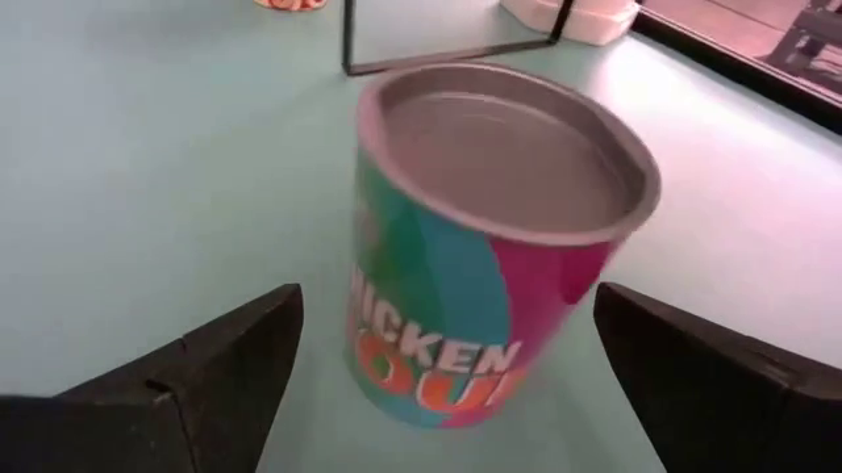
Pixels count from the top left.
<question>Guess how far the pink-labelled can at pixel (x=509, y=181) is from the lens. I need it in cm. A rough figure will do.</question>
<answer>about 9 centimeters</answer>
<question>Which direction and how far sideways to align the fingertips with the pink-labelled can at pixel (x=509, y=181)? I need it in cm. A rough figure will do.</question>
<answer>1 centimeter to the right</answer>
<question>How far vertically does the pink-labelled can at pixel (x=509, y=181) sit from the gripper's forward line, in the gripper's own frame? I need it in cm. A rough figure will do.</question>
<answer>3 centimeters up</answer>
